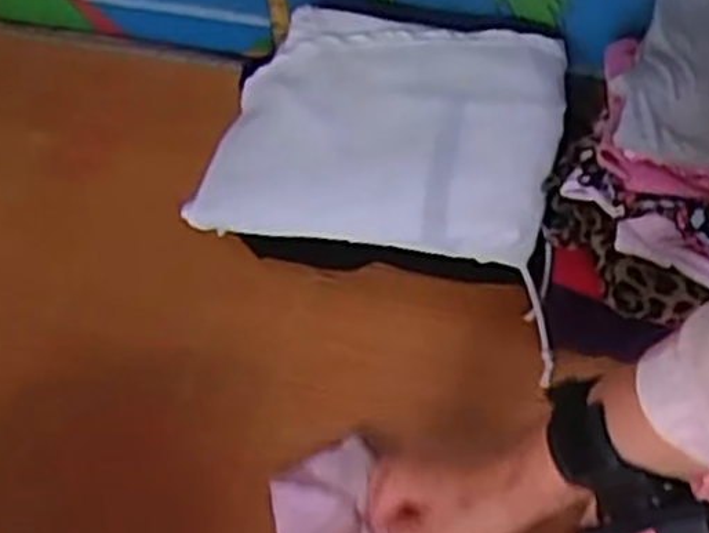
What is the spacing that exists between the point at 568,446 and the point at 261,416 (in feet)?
0.96

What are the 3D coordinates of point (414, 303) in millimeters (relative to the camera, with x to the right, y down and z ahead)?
(46, 28, 777)

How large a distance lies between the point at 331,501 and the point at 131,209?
31.6 centimetres

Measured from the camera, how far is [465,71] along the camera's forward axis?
749mm

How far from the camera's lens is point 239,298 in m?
0.77

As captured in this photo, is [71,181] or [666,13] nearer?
[666,13]

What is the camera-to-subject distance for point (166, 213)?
32.53 inches

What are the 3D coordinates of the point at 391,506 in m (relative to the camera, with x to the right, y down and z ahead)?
(0.021, 0.134, 0.576)

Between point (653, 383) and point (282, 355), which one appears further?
point (282, 355)

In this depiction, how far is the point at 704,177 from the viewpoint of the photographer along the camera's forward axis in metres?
0.64

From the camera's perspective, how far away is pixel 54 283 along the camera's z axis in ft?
2.65

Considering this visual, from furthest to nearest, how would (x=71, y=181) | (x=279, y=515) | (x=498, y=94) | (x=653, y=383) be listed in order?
(x=71, y=181) > (x=498, y=94) > (x=279, y=515) > (x=653, y=383)

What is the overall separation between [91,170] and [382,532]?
0.43 metres

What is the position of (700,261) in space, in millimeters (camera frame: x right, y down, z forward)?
(224, -3, 653)

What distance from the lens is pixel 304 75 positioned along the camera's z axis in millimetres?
755

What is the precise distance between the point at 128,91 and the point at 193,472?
0.36 meters

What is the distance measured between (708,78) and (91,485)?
1.583 ft

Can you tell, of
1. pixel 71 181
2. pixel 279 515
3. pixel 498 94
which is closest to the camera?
pixel 279 515

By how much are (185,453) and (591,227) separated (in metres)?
0.31

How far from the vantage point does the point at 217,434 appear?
71.1 centimetres

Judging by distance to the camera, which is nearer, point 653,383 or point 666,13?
point 653,383

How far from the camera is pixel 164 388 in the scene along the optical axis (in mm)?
732

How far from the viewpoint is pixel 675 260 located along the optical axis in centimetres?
65.8
